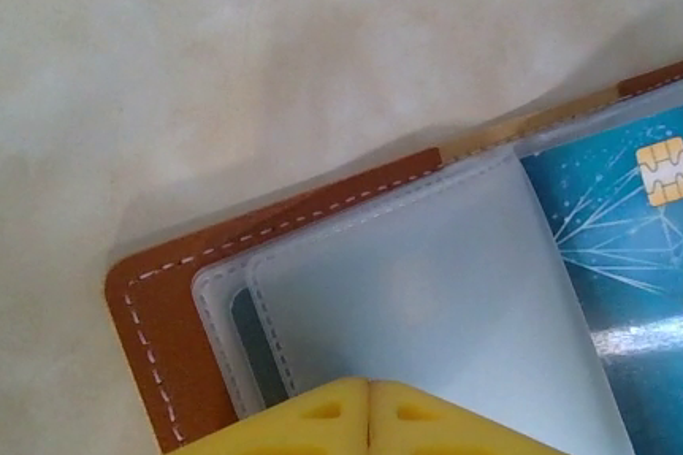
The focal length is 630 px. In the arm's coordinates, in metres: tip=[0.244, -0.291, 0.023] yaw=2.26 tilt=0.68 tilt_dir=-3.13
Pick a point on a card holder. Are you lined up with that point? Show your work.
Card holder: at (431, 287)
Going straight down, the gripper lands at: (339, 395)
Gap right in the picture ≈ 0.012 m
Gap up in the picture ≈ 0.019 m
Picture right, in the arm's axes = (cos(yaw), sin(yaw)) = (cos(2.26), sin(2.26)) = (-0.636, 0.772)
Picture up, in the arm's axes = (-sin(yaw), cos(yaw)) = (-0.772, -0.636)
Move = gap right × picture right + gap up × picture up = 0.012 × (-0.636, 0.772) + 0.019 × (-0.772, -0.636) = (-0.022, -0.003) m
Target = tip + move = (0.244, -0.291) + (-0.022, -0.003) = (0.222, -0.294) m
Distance to move = √((-0.022)² + (-0.003)²) = 0.022 m
Lined up (within 0.02 m)? 0.022 ≥ 0.02, so no
